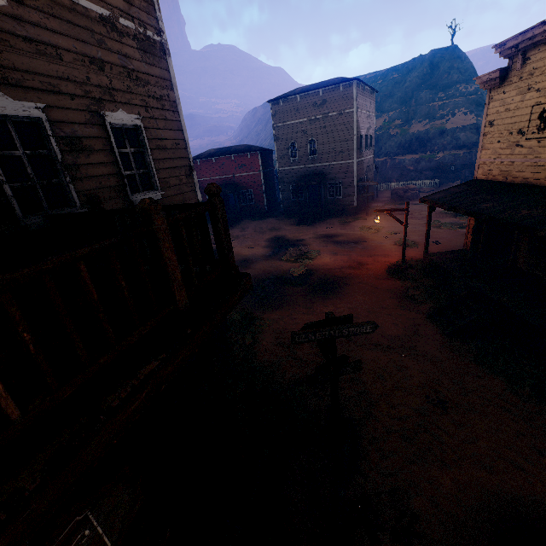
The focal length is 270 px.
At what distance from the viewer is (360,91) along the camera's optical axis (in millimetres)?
23641

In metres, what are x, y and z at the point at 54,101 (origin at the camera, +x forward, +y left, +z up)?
(4.31, 3.45, 2.70)

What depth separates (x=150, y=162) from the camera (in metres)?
6.11

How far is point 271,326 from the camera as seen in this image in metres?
11.0

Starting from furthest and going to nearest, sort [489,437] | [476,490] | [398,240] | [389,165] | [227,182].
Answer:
1. [389,165]
2. [227,182]
3. [398,240]
4. [489,437]
5. [476,490]

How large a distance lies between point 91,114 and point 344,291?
11070 mm

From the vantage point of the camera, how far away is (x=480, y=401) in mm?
6797

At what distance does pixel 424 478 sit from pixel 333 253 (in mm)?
13477

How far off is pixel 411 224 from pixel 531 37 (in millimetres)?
13812

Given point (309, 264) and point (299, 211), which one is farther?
point (299, 211)

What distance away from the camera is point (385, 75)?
196ft

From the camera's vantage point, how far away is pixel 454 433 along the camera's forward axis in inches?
243

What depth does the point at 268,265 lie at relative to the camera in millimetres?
17156

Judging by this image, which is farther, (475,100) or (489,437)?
(475,100)

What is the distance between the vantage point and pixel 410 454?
5.86 metres

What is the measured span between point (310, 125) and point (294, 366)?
23424 millimetres

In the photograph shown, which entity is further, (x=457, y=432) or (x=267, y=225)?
(x=267, y=225)

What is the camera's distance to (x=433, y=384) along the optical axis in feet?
24.4

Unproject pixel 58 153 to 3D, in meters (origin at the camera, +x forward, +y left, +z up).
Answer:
(4.35, 3.42, 1.91)

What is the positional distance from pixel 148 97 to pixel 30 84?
2.49m

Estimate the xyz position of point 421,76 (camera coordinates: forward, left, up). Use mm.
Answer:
(52906, -28850, 38109)

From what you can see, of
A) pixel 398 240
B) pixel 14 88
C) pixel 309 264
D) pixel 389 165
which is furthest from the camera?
pixel 389 165

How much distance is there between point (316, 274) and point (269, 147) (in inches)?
2504
